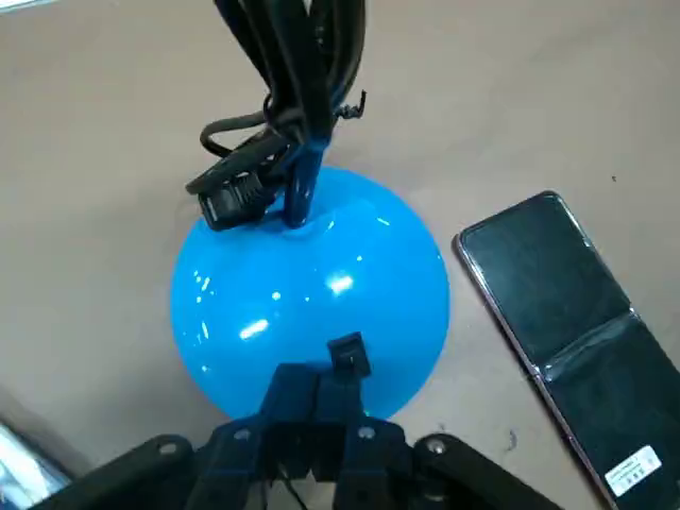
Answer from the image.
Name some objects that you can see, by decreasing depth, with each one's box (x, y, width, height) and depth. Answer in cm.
- black folding smartphone: [455, 191, 225, 319], 21.2 cm
- blue desk lamp: [171, 0, 278, 418], 20.5 cm

